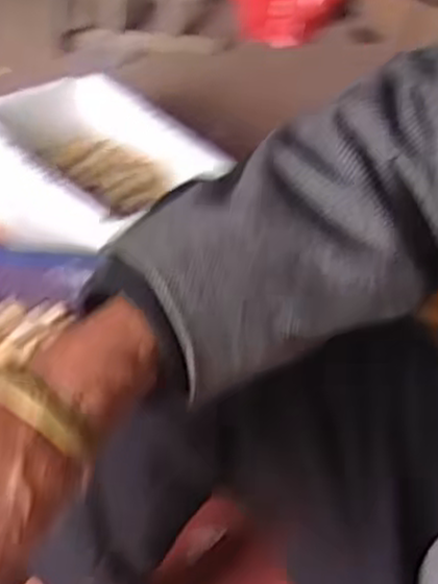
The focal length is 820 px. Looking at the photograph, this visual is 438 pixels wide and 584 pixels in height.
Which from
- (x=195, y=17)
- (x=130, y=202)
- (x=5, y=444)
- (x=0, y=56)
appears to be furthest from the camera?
(x=195, y=17)

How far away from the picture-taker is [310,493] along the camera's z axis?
0.425 meters

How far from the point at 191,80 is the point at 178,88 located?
3.2 cm

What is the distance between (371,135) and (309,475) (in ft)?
0.589

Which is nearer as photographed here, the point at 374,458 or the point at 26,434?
the point at 26,434

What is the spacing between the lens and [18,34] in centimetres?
156.7

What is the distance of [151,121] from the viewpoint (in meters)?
1.135

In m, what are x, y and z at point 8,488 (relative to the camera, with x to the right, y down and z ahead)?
(-0.064, 0.060, 0.249)

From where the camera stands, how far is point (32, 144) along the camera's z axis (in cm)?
114.4

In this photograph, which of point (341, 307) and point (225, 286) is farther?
point (341, 307)

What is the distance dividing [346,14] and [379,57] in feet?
0.430

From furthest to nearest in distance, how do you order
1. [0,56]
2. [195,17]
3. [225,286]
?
[195,17]
[0,56]
[225,286]

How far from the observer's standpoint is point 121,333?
11.21 inches

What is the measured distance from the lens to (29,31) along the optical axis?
1.571 metres

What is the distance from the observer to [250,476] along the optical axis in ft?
1.414

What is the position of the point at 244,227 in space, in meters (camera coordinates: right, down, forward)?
(0.009, -0.024, 0.307)

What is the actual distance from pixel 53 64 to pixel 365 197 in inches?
53.95

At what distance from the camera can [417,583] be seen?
0.406m

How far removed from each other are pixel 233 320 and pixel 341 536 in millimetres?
172

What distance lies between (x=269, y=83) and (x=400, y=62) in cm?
135.7

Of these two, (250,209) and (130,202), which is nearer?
(250,209)

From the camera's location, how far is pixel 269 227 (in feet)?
1.020

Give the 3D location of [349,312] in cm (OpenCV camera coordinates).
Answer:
(5.2, 0.8, 33.7)
